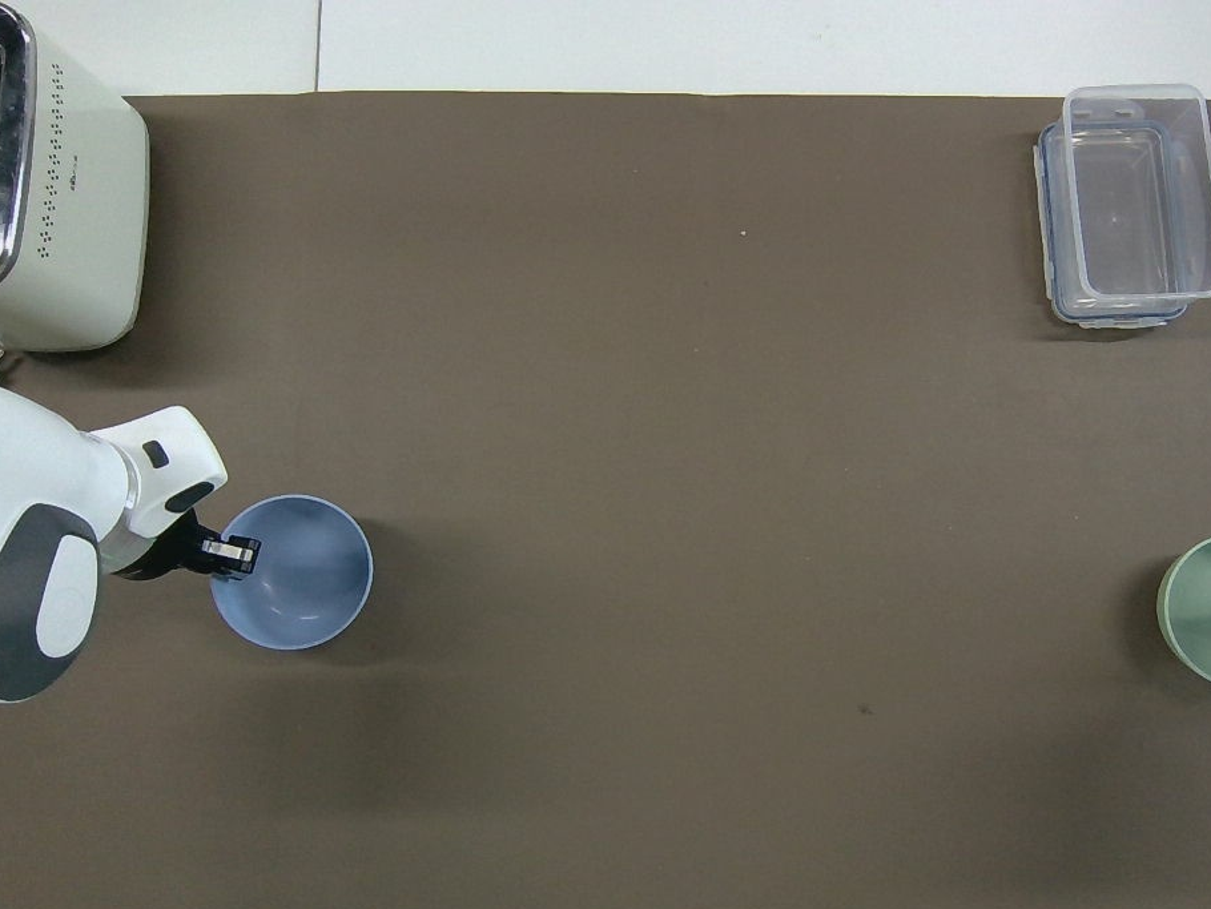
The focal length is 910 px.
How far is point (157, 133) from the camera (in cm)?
89.6
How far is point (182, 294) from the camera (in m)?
0.88
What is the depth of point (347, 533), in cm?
84.1
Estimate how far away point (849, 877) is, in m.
0.82
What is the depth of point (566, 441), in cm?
86.2
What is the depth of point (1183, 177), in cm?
87.9
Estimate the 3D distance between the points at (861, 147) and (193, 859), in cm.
90.5
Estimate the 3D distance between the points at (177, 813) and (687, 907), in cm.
46.3
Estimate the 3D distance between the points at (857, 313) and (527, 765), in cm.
52.4
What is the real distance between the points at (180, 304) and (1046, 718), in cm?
90.8
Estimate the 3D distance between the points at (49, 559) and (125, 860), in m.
0.45
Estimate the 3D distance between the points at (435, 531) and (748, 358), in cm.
33.7
